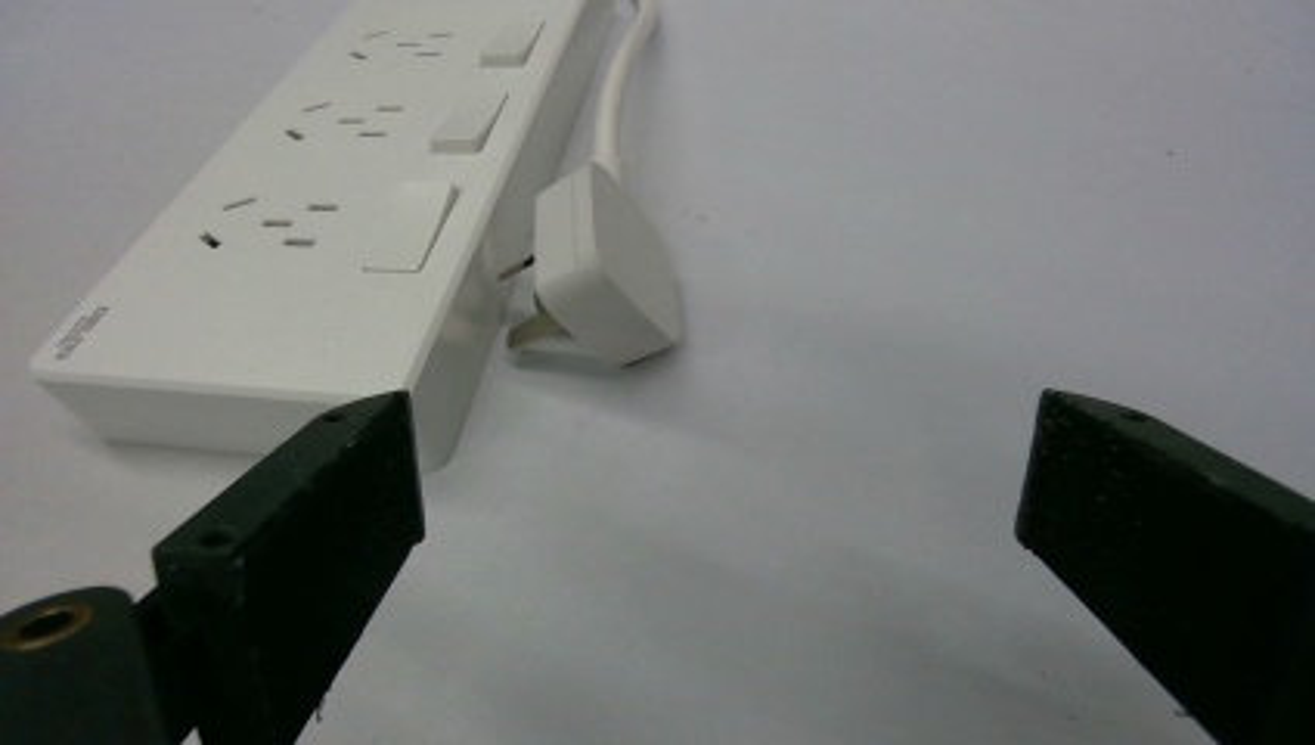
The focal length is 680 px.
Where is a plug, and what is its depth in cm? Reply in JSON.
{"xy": [606, 280], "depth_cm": 13.2}
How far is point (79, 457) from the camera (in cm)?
15.2
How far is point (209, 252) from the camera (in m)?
0.16
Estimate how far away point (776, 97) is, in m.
0.22
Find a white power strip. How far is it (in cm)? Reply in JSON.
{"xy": [302, 293], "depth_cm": 14.6}
